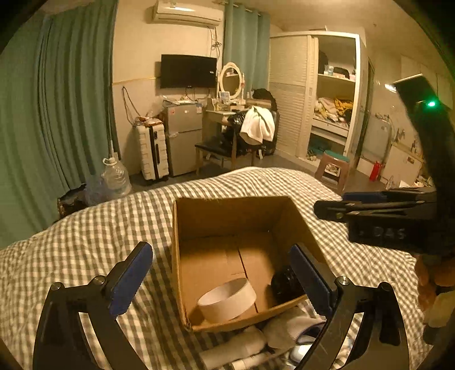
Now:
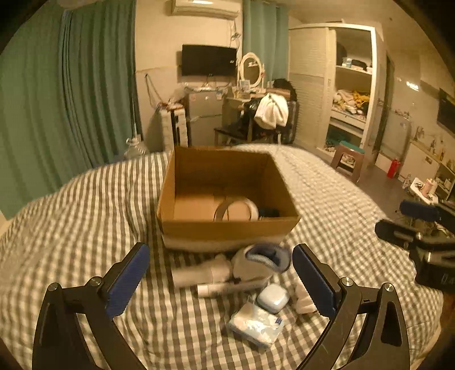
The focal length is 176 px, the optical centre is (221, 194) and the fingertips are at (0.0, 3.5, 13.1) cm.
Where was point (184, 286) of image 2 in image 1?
[217, 366]
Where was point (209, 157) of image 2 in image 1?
[219, 207]
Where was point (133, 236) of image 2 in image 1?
[142, 318]
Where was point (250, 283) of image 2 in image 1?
[286, 350]
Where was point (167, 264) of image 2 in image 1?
[190, 345]
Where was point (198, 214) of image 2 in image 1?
[211, 277]
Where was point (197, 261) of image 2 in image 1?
[224, 336]
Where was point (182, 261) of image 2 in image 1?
[207, 339]
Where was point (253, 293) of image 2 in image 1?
[286, 353]
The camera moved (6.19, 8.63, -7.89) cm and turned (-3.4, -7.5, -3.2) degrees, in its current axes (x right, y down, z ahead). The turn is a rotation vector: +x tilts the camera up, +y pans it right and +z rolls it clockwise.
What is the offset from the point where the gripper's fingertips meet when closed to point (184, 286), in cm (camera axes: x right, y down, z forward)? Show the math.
Same point in image 1: (217, 366)
Lens distortion: too large to triangulate
Estimated depth ≈ 24.8 cm
Right of the camera ≈ -5.9 cm
Down from the camera ≈ 14.5 cm
From the fingertips = (right, down, depth) - fingertips = (-5.9, 14.5, 24.8) - (0.0, 3.5, 13.1) = (-5.9, 11.0, 11.7) cm
If I closed now, would that point be between the fingertips? no
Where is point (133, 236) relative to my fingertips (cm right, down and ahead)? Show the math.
Same point in image 1: (142, 318)
Lens distortion: too large to triangulate
Estimated depth ≈ 30.7 cm
Right of the camera ≈ -17.1 cm
Down from the camera ≈ 8.1 cm
From the fingertips = (right, down, depth) - fingertips = (-17.1, 8.1, 30.7) - (0.0, 3.5, 13.1) = (-17.1, 4.6, 17.6) cm
If I closed now, would that point be between the fingertips? no
